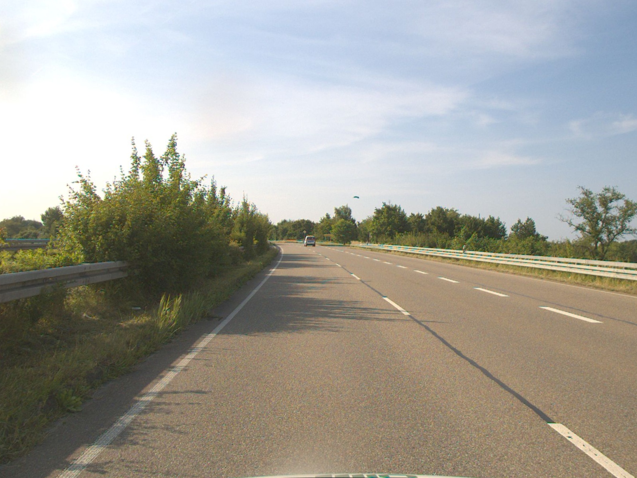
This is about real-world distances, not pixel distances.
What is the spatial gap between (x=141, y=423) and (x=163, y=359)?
2971 mm

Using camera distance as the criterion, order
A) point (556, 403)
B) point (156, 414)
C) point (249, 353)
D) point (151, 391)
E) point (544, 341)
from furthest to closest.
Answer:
point (544, 341) → point (249, 353) → point (151, 391) → point (556, 403) → point (156, 414)

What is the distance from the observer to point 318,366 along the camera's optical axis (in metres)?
7.97

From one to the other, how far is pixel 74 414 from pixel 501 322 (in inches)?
354

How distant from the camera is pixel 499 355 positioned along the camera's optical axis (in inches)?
347

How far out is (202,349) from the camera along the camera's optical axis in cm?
911

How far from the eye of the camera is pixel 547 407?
606 cm

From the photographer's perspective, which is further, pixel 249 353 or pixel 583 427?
pixel 249 353

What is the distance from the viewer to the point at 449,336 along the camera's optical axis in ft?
34.6

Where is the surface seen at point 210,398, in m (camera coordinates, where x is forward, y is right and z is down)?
(6.37, -1.06, 1.50)

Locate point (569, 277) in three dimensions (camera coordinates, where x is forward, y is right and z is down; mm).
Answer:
(26091, 10246, 1511)

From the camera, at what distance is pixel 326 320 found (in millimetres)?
12570

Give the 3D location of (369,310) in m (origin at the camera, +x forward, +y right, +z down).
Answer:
(14.50, 1.15, 1.53)

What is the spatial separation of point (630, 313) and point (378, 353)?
8717 millimetres

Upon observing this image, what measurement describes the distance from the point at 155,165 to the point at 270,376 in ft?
26.9

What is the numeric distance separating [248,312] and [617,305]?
33.0 feet

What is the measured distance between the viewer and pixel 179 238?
14.1 m

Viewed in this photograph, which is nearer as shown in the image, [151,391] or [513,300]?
[151,391]

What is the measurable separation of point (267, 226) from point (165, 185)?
129 feet

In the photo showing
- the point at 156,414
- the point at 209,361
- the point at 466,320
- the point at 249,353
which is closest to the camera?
the point at 156,414

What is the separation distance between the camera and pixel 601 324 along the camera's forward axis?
12.6 meters

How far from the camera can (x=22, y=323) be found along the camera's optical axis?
7.47 m

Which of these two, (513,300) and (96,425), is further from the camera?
(513,300)
